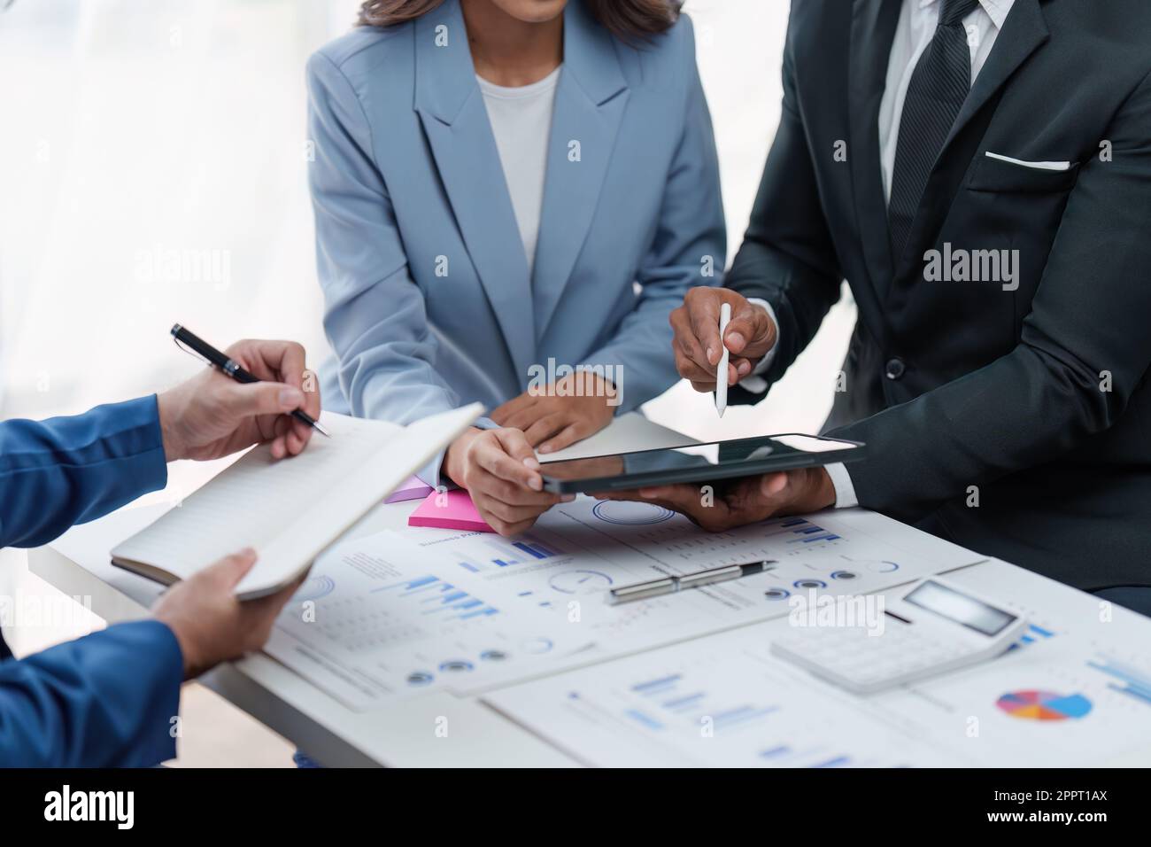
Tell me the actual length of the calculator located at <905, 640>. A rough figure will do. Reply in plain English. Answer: The maximum extent of the calculator located at <905, 640> is roughly 6 inches.
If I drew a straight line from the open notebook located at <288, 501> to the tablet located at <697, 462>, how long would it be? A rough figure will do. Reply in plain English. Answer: The open notebook located at <288, 501> and the tablet located at <697, 462> are 10 inches apart.
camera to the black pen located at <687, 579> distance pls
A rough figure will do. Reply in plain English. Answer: The black pen located at <687, 579> appears at a camera distance of 45 inches.
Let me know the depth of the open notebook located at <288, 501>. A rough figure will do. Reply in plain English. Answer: The camera depth at the open notebook located at <288, 501> is 44 inches.
